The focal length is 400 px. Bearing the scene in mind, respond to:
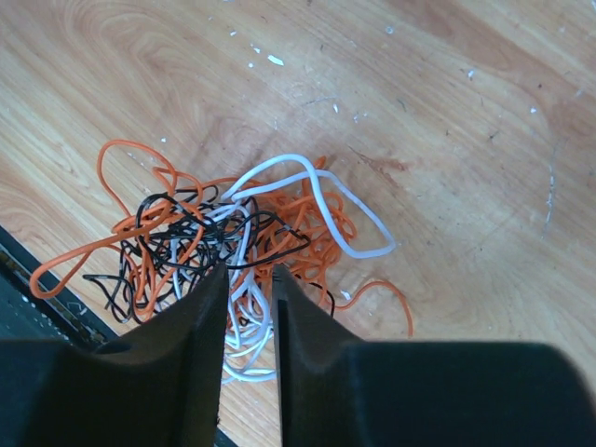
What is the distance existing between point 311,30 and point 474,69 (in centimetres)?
7.4

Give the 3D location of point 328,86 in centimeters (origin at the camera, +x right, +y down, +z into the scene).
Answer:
(1.4, -6.6, 19.2)

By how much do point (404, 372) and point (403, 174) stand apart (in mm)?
168

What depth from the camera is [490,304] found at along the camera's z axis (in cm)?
19.7

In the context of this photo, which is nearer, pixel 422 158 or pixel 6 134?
pixel 422 158

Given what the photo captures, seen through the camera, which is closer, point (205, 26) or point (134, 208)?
point (205, 26)

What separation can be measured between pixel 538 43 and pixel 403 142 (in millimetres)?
63

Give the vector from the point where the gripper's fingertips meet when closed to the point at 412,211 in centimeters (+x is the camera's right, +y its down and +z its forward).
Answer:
(7.1, -2.4, 4.8)

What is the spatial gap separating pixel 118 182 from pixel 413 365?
0.242 metres

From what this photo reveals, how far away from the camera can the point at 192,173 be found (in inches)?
8.82

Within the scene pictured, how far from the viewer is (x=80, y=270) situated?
0.878ft

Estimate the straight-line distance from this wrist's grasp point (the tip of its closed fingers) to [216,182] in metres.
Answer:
0.085

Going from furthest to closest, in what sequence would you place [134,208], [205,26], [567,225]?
[134,208] → [205,26] → [567,225]

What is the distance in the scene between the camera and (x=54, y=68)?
233mm

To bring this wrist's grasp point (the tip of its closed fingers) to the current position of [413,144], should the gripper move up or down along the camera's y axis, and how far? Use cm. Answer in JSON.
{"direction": "up", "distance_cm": 5.5}

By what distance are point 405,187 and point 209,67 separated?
117 mm

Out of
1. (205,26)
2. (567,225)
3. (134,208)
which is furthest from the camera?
(134,208)

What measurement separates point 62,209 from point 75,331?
0.334 ft

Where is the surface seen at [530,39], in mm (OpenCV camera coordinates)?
(93, -74, 166)

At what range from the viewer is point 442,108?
181mm

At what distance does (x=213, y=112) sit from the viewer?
21.2cm

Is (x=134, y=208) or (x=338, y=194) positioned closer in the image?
(x=338, y=194)

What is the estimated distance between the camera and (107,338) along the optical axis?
0.296m

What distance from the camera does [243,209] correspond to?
170mm

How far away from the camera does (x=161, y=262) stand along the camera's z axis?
6.54 inches

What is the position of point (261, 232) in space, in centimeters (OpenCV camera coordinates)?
(-1.6, 0.4, 16.9)

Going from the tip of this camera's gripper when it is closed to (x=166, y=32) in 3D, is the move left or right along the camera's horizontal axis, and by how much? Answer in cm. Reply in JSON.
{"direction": "left", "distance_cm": 5.3}
